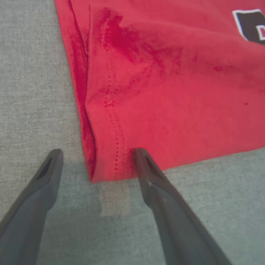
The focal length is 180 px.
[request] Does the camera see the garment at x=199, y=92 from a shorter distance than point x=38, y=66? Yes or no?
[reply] no
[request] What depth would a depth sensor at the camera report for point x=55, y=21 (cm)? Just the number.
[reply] 11.2
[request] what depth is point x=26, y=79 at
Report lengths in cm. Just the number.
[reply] 9.7
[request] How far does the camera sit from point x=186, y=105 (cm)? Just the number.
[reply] 12.7
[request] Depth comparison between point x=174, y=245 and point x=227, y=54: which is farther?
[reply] point x=227, y=54
